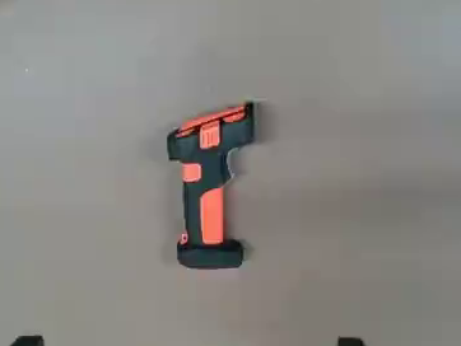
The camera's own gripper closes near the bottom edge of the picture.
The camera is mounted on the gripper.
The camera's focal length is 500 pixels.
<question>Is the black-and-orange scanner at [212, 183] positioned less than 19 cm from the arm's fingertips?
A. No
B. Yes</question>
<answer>A</answer>
